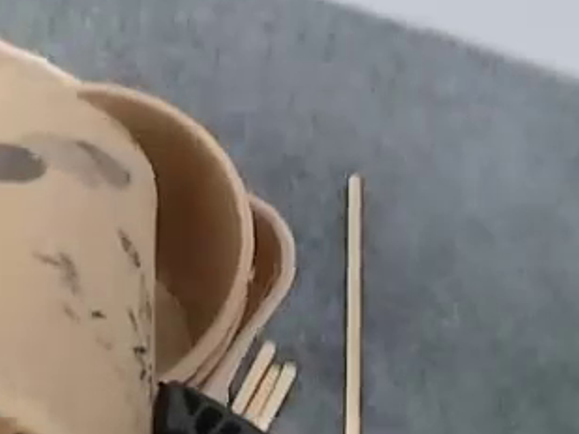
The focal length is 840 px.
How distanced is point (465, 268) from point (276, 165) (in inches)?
3.73

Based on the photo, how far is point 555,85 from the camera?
43.1 cm

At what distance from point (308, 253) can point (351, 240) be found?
0.067 feet

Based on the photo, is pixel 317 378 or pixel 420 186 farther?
pixel 420 186

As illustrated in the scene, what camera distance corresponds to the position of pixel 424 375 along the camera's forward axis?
35.0 centimetres

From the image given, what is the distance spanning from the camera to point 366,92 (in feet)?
1.35

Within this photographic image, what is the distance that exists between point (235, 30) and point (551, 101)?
0.513ft

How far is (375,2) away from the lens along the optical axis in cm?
43.9

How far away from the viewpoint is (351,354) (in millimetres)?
348

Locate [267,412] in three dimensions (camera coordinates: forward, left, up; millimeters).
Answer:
(330, 9, -77)

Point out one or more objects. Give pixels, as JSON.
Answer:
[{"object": "nested cups", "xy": [225, 240]}]

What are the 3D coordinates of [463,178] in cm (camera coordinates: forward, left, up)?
(39.6, -7.9, 1.7)

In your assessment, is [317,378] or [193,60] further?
[193,60]

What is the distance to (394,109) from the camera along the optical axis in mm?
409

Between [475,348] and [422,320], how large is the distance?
2.4 cm

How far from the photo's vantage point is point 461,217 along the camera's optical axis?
386 millimetres

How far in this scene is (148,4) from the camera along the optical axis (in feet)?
1.36
